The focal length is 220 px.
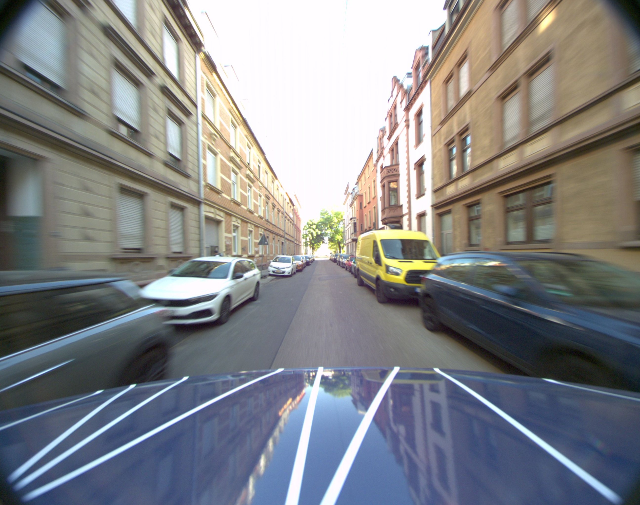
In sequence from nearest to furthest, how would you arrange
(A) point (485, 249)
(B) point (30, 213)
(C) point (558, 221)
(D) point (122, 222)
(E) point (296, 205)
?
(B) point (30, 213), (C) point (558, 221), (D) point (122, 222), (A) point (485, 249), (E) point (296, 205)

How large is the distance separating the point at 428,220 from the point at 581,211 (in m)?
7.98

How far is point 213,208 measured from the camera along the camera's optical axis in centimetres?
1156

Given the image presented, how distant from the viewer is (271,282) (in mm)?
13715

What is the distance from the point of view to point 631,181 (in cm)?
465

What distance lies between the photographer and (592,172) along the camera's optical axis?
17.3 ft

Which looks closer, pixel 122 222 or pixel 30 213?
pixel 30 213

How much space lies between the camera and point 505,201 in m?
7.96

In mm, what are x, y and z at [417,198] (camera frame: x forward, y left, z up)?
(15022, -6403, 3789)

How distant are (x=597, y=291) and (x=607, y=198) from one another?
4544mm

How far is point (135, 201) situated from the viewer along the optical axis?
23.3ft

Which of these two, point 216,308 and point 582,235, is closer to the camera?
point 216,308

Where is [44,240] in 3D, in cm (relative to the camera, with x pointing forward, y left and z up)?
(460, 567, 30)

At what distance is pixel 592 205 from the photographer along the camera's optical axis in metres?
5.26

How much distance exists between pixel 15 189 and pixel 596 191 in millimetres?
12559

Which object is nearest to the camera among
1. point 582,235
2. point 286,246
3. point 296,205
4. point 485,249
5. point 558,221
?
point 582,235

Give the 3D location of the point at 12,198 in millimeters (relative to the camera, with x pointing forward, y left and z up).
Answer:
(4564, 6264, 1146)

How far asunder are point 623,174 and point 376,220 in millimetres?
21688

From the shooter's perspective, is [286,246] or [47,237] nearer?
[47,237]

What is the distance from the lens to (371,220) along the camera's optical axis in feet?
95.1

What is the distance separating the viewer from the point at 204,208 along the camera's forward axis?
426 inches

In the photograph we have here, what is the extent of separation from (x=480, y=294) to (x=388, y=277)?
10.6 ft

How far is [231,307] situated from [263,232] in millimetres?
16602
